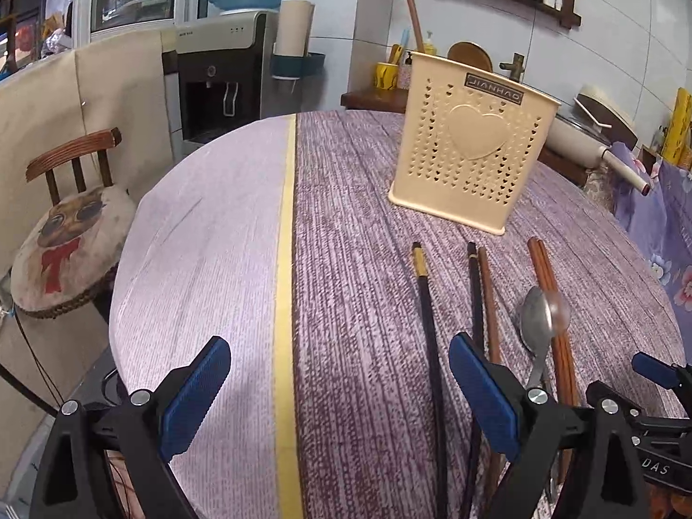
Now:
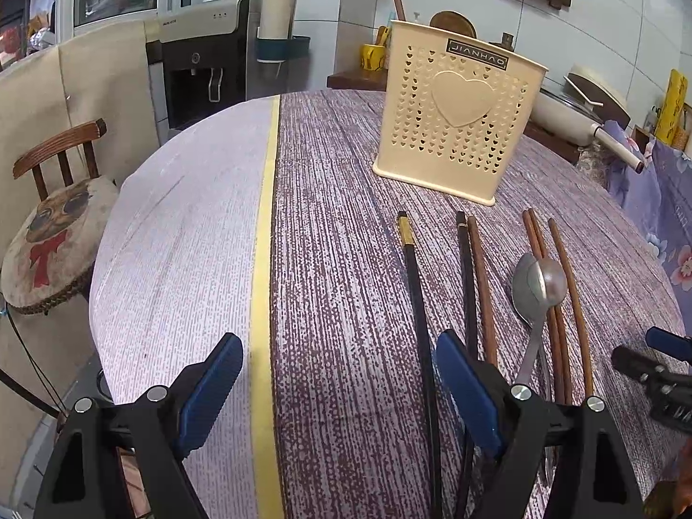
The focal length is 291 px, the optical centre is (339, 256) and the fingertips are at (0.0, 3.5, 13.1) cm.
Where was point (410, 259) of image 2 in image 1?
[424, 290]
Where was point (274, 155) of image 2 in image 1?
[292, 179]
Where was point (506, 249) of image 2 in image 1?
[513, 280]
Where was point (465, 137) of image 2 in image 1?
[479, 169]
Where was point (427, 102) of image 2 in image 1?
[443, 135]
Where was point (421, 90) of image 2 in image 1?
[438, 123]
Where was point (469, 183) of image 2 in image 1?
[481, 213]
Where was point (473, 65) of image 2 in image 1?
[489, 99]
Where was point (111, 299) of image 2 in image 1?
[134, 319]
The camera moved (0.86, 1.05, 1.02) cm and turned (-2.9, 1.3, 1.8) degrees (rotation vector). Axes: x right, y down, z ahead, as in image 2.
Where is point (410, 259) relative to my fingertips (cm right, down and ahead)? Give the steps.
Match in image 1: (424, 290)
Lens distortion: too large to triangulate
Depth by eye ~ 19.2 cm
Right of the camera = (x - centre x) * depth / focal length = (410 - 339) * 19.2 / 291 = 4.7 cm
Down from the camera = (y - centre y) * depth / focal length = (259 - 256) * 19.2 / 291 = 0.2 cm
From the fingertips = (right, down, depth) - fingertips = (4.7, 0.2, 19.2) - (0.0, 3.5, 13.1) = (4.7, -3.3, 6.1) cm
If I closed now, would that point be between the fingertips? no
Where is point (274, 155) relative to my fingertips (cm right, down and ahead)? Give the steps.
Match in image 1: (292, 179)
Lens distortion: small
Without the rotation = (292, 179) rotated by (2.9, -1.3, -1.8) degrees = (282, 164)
Disparity in y = 164 - 155 = 9 px, too small to triangulate
Depth by eye ~ 29.4 cm
Right of the camera ~ -7.0 cm
Down from the camera ~ -10.9 cm
From the fingertips = (right, down, depth) - fingertips = (-7.0, -10.9, 29.4) - (0.0, 3.5, 13.1) = (-7.0, -14.4, 16.3) cm
If I closed now, would that point be between the fingertips? no
